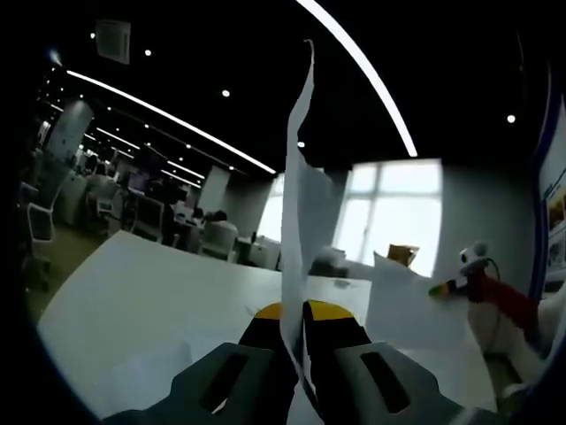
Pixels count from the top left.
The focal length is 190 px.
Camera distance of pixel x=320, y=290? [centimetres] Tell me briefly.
Estimated at 94 cm.
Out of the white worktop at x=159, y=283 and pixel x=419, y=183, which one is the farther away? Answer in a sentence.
Pixel x=419, y=183, it's more distant.
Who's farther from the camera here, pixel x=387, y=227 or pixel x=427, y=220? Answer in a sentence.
My answer is pixel x=387, y=227.
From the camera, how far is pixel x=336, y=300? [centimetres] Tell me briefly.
Approximately 80 cm.
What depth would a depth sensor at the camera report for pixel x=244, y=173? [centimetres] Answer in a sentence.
That's 617 cm.
